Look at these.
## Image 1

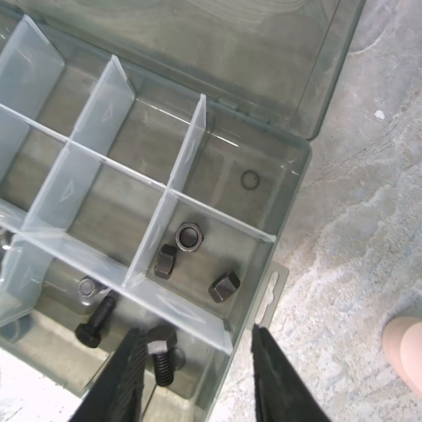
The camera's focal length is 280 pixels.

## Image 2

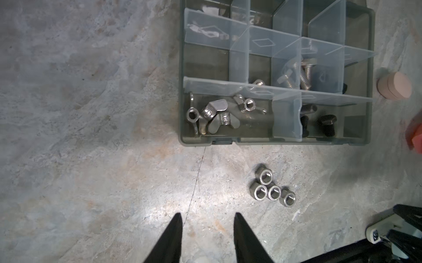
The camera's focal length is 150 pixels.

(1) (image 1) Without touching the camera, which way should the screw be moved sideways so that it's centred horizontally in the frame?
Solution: right
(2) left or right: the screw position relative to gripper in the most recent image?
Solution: right
